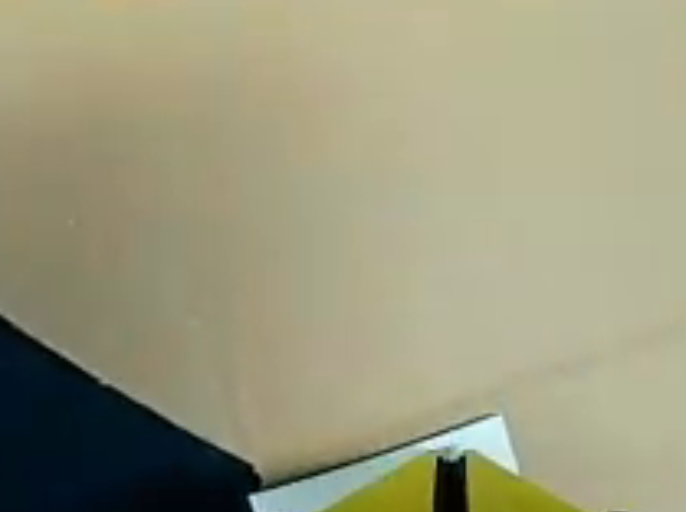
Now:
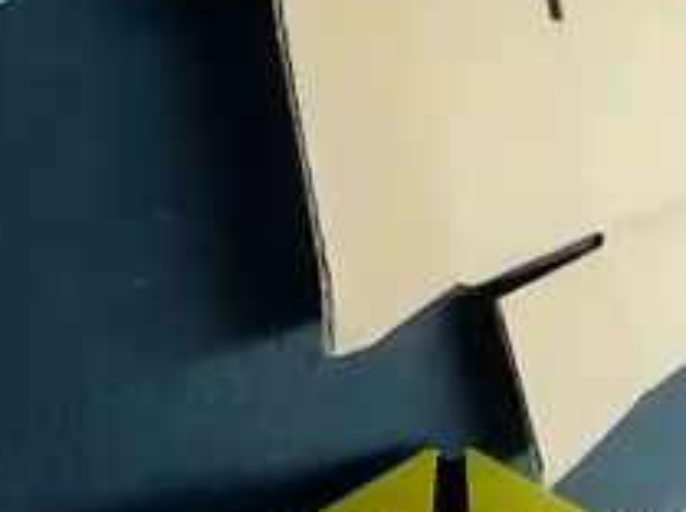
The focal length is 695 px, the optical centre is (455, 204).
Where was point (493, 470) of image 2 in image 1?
on the gripper
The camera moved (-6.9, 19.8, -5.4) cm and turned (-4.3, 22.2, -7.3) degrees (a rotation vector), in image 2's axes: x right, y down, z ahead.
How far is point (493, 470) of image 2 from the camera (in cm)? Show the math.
In image 1: it moves with the camera, so can't triangulate
Depth: about 9.8 cm
